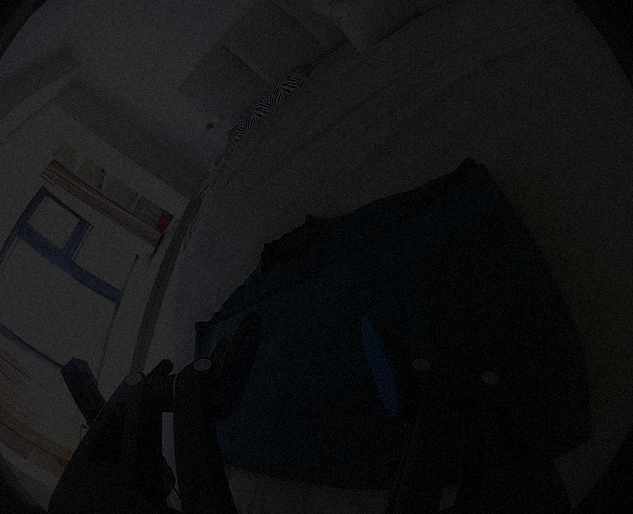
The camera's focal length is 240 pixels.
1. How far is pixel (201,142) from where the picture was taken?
198.6 cm
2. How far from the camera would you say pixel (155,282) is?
152.7 cm
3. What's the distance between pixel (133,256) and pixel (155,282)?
133.3 cm
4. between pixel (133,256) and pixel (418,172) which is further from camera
Pixel (133,256)
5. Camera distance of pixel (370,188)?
31.4 cm
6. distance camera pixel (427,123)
29.0 cm
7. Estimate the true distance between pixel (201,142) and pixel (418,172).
228.7 cm
